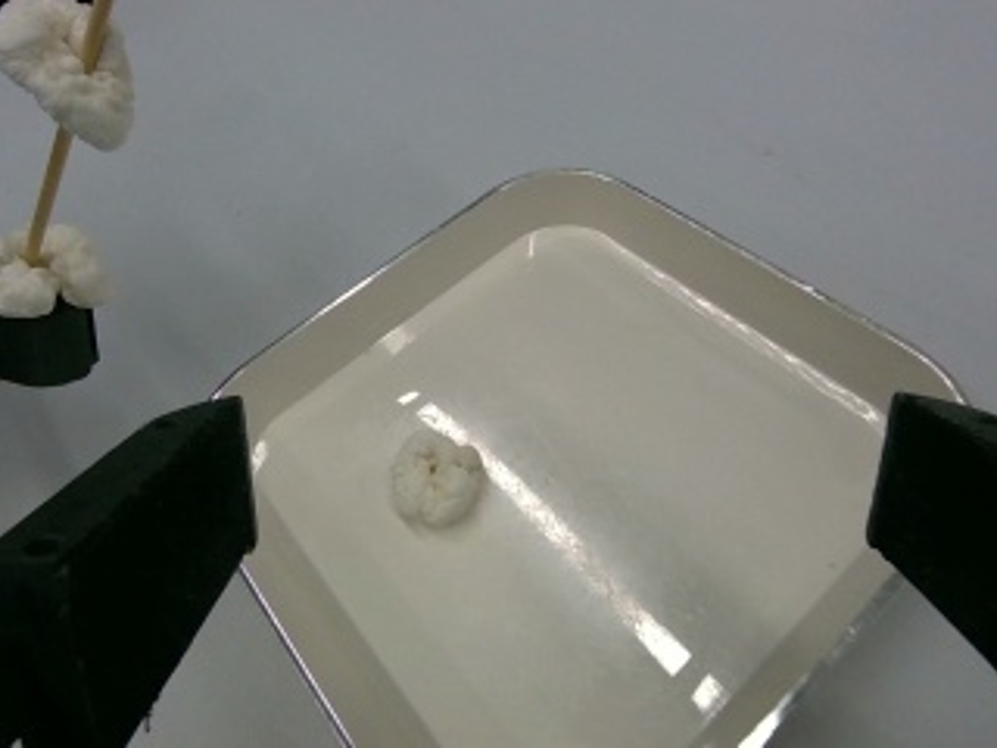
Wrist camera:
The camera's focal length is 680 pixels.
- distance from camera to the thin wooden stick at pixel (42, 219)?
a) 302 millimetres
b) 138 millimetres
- b) 138 millimetres
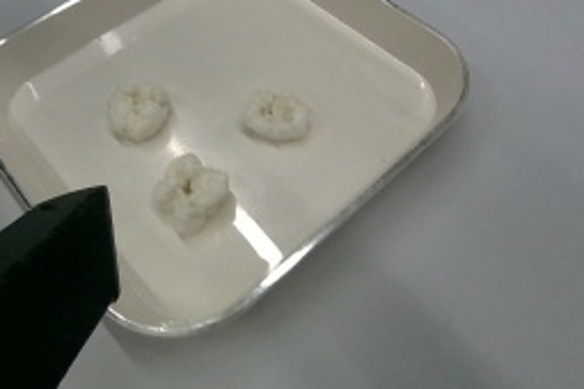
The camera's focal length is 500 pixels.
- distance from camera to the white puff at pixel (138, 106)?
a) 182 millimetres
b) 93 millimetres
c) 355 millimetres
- a) 182 millimetres
